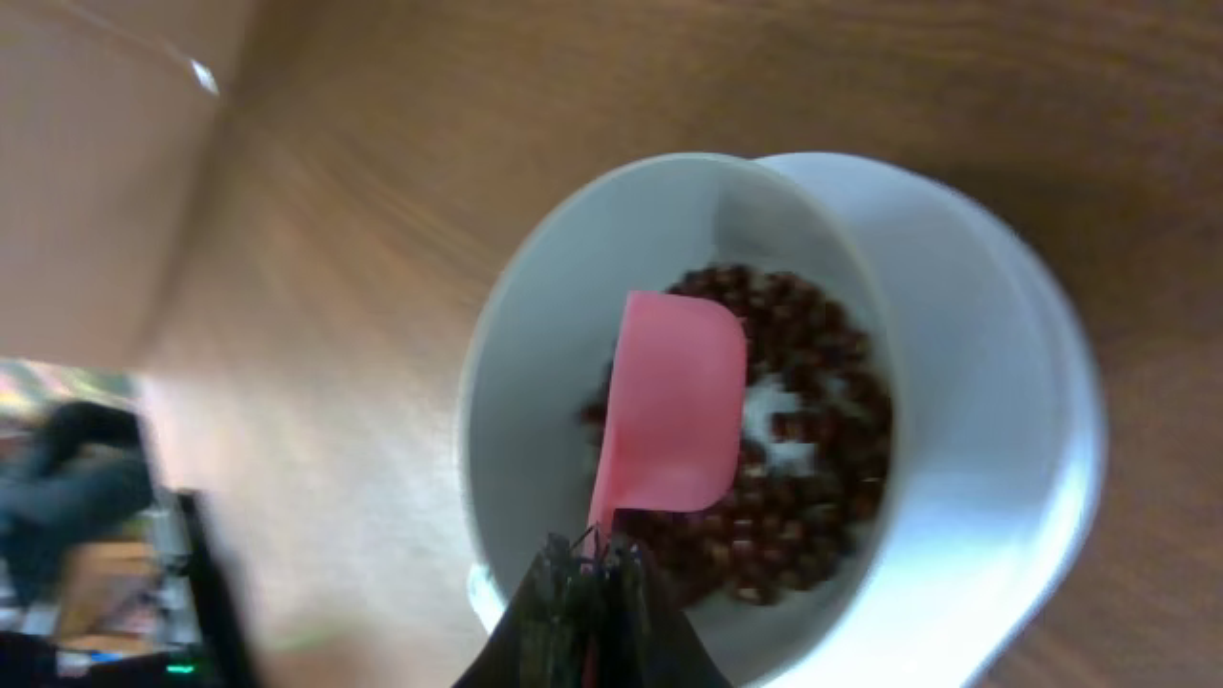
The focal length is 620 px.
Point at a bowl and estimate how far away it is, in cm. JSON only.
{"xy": [685, 211], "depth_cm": 16.0}
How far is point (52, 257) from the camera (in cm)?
72.1
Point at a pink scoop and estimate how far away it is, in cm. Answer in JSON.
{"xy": [669, 455], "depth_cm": 11.2}
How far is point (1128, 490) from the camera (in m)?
0.145
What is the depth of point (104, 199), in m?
0.723
